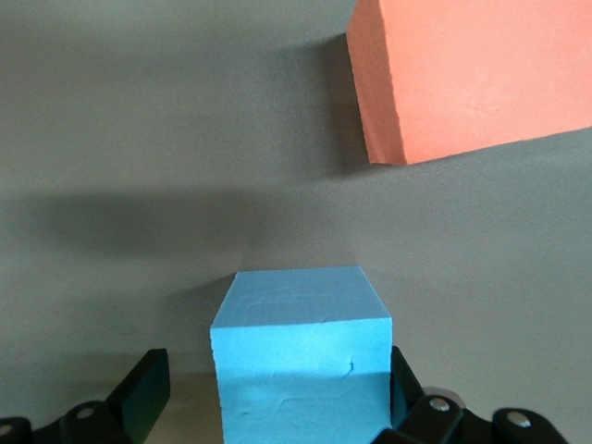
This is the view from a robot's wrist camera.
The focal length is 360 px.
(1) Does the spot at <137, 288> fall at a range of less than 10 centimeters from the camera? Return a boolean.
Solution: false
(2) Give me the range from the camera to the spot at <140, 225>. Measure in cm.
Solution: 17.4 centimeters
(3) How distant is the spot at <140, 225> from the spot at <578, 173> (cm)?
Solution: 21.3 centimeters
